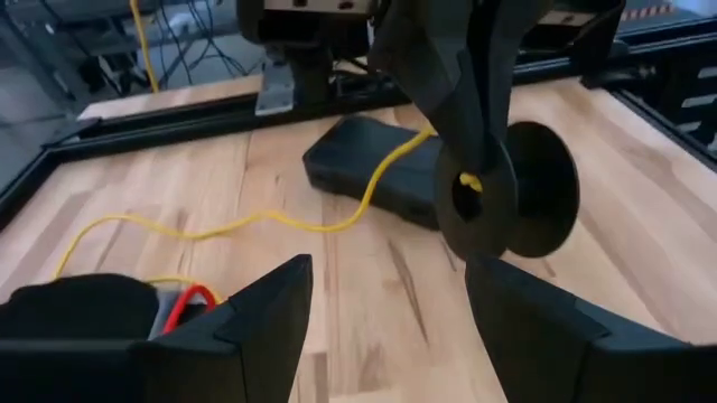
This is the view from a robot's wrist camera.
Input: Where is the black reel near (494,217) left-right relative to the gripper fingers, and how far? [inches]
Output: Roughly 1.8 in right.
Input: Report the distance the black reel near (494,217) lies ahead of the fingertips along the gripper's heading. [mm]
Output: 45 mm in the pointing direction.
